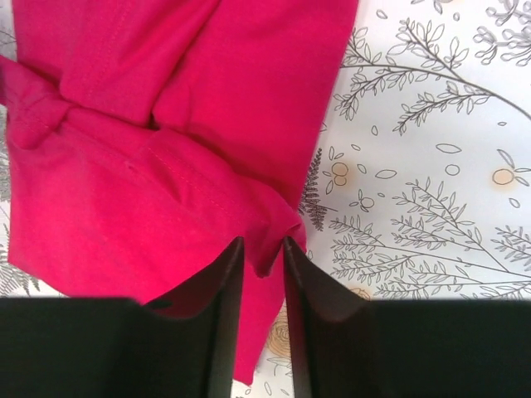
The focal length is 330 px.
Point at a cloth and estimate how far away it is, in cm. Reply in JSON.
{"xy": [164, 118], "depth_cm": 19.0}
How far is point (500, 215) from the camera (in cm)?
16.2
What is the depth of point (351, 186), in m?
0.18
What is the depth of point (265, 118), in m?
0.18
